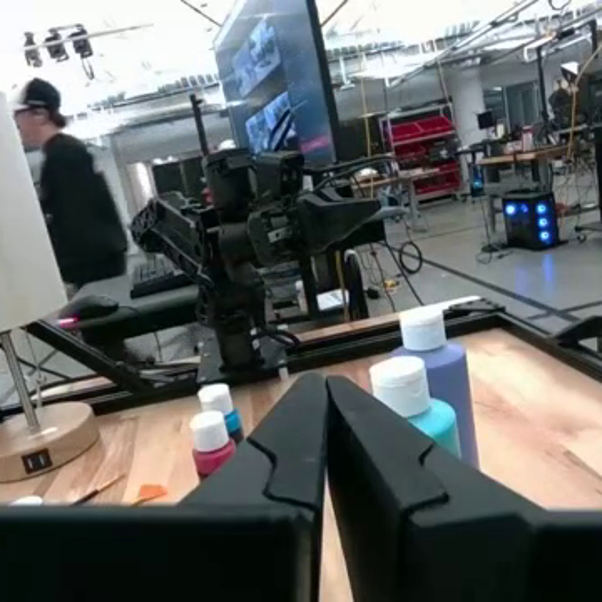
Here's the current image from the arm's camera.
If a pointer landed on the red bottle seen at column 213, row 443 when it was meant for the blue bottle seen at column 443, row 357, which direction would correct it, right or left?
right
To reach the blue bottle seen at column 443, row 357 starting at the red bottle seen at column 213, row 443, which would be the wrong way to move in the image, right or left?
left
